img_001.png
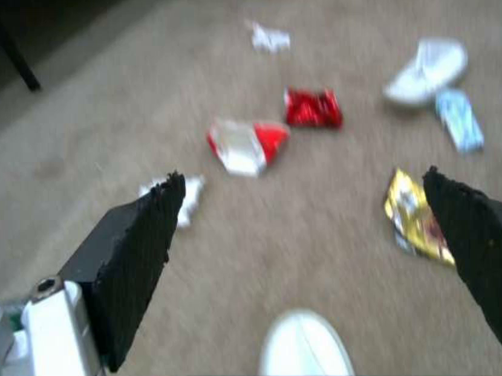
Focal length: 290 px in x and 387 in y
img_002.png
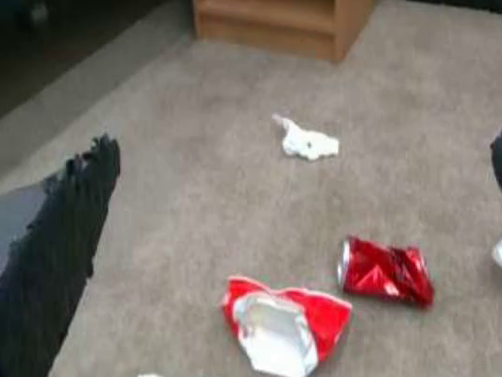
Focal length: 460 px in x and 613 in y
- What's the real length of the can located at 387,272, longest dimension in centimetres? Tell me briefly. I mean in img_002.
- Estimated 11 centimeters.
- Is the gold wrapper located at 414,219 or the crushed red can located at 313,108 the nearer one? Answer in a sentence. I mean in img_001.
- The gold wrapper sits closer.
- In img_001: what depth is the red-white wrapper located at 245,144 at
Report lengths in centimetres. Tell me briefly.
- 52 centimeters from the camera.
